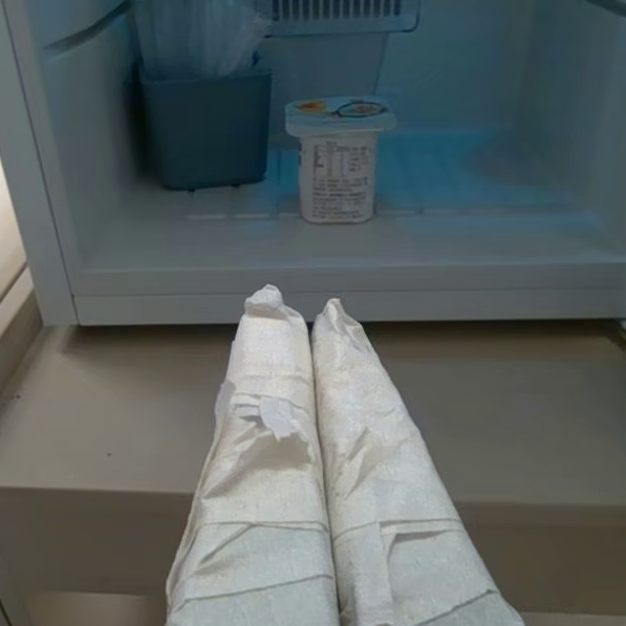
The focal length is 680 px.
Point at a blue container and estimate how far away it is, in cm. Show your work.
Location: (206, 113)
Edges: (148, 127), (267, 129)
Apparent span = √((267 - 148)² + (129 - 127)²) = 119 px
Real span ≈ 8.0 cm
Depth = focal length × real span / apparent span = 680 × 8.0 / 119 = 45.7 cm
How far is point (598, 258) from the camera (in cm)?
38.7
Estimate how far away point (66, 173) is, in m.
0.377
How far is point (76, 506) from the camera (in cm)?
34.9
